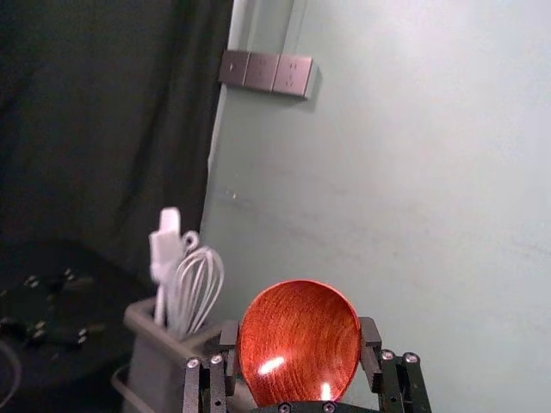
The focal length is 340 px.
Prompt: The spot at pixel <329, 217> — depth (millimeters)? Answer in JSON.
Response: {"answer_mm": 833}

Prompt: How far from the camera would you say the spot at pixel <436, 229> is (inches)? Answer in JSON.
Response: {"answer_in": 28.4}

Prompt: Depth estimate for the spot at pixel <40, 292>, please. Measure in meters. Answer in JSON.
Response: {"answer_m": 0.393}

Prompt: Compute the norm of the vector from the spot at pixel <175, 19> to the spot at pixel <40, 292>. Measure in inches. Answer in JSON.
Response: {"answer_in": 27.6}

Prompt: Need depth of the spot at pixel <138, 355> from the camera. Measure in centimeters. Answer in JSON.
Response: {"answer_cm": 33.8}

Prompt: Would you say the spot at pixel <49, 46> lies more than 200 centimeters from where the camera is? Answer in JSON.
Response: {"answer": false}

